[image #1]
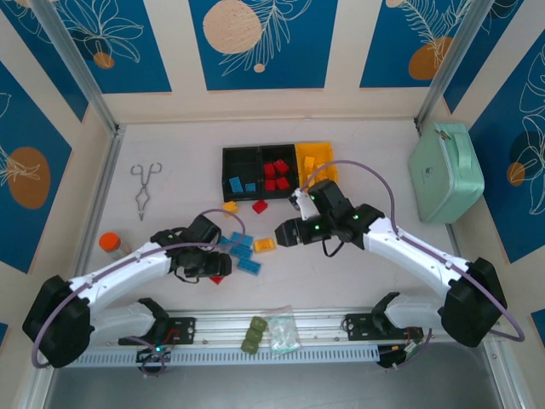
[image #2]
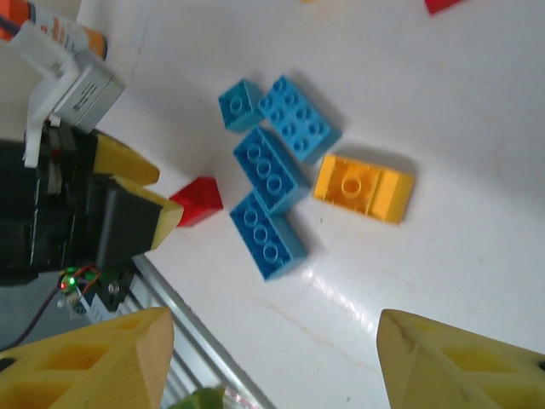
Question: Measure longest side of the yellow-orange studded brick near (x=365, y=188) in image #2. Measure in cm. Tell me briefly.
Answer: Probably 5.9 cm.

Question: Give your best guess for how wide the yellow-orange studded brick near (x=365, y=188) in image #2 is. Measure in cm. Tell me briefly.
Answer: roughly 3.1 cm

